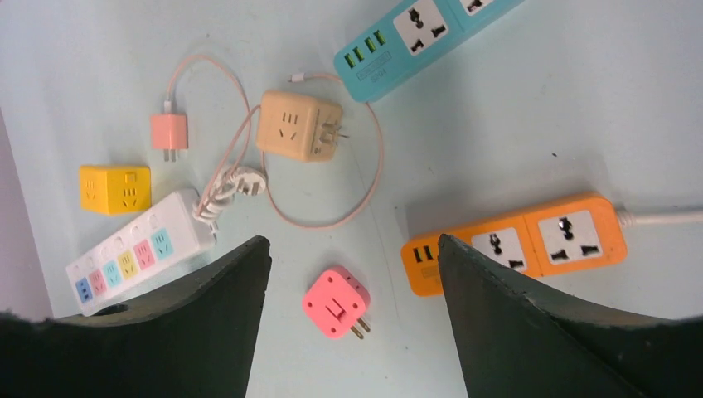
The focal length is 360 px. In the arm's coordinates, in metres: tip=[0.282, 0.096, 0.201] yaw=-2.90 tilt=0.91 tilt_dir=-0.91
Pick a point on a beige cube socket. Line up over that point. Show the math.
Beige cube socket: at (298, 118)
Where the gripper would land: (451, 204)
Gap right in the picture ≈ -0.118 m
Gap up in the picture ≈ 0.074 m
Picture right, in the arm's axes = (cos(yaw), sin(yaw)) = (cos(-2.90), sin(-2.90)) = (-0.971, -0.239)
Picture up, in the arm's axes = (-sin(yaw), cos(yaw)) = (0.239, -0.971)
Move = gap right · picture right + gap up · picture up = -0.118 · (-0.971, -0.239) + 0.074 · (0.239, -0.971) = (0.132, -0.044) m
New position = tip + move = (0.282, 0.096) + (0.132, -0.044) = (0.414, 0.052) m
Distance to move = √(0.132² + (-0.044)²) = 0.139 m
Lined up to begin with (within 0.02 m)? 0.139 ≥ 0.02, so no
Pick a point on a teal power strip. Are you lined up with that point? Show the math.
Teal power strip: at (425, 26)
Where the gripper would land: (451, 204)
Gap right in the picture ≈ -0.015 m
Gap up in the picture ≈ 0.142 m
Picture right, in the arm's axes = (cos(yaw), sin(yaw)) = (cos(-2.90), sin(-2.90)) = (-0.971, -0.239)
Picture up, in the arm's axes = (-sin(yaw), cos(yaw)) = (0.239, -0.971)
Move = gap right · picture right + gap up · picture up = -0.015 · (-0.971, -0.239) + 0.142 · (0.239, -0.971) = (0.049, -0.134) m
New position = tip + move = (0.282, 0.096) + (0.049, -0.134) = (0.331, -0.038) m
Distance to move = √(0.049² + (-0.134)²) = 0.143 m
Lined up (within 0.02 m)? 0.143 ≥ 0.02, so no
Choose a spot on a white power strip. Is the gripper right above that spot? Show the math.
White power strip: at (164, 236)
Where the gripper would land: (451, 204)
Gap right in the picture ≈ -0.341 m
Gap up in the picture ≈ -0.052 m
Picture right, in the arm's axes = (cos(yaw), sin(yaw)) = (cos(-2.90), sin(-2.90)) = (-0.971, -0.239)
Picture up, in the arm's axes = (-sin(yaw), cos(yaw)) = (0.239, -0.971)
Move = gap right · picture right + gap up · picture up = -0.341 · (-0.971, -0.239) + (-0.052) · (0.239, -0.971) = (0.319, 0.132) m
New position = tip + move = (0.282, 0.096) + (0.319, 0.132) = (0.601, 0.228) m
Distance to move = √(0.319² + 0.132²) = 0.345 m
Lined up (within 0.02 m)? 0.345 ≥ 0.02, so no
